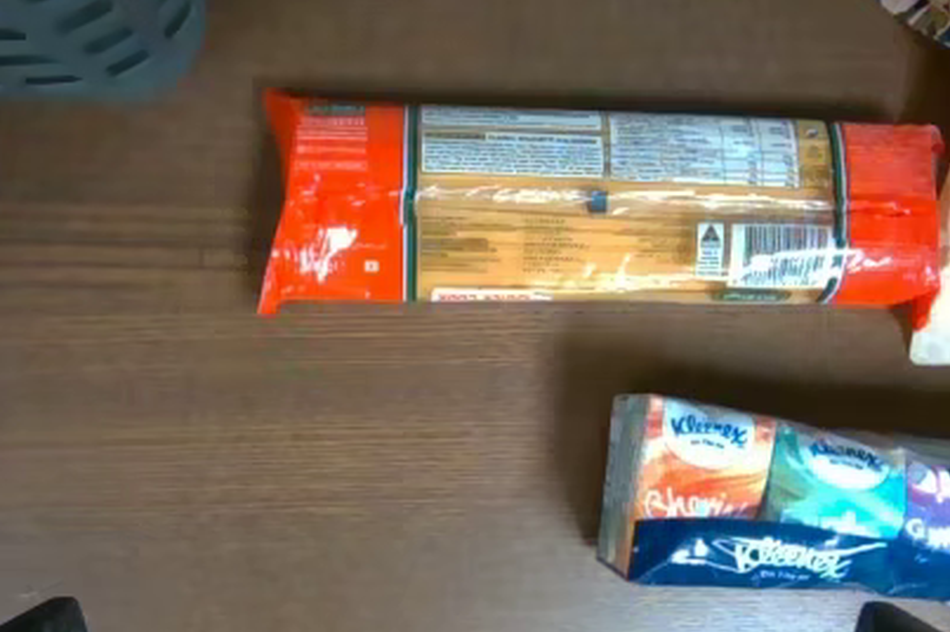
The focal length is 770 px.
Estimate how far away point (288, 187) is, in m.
0.305
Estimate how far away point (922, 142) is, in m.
0.331
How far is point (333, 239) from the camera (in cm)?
30.8
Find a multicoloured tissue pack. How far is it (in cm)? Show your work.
Location: (753, 501)
Endpoints: (914, 597), (932, 443)
Size in the image = √((932 − 914)² + (597 − 443)²) = 155 px
Actual size ≈ 6.1 cm
Distance = focal length × actual size / size in the image = 770 × 6.1 / 155 = 30.3 cm
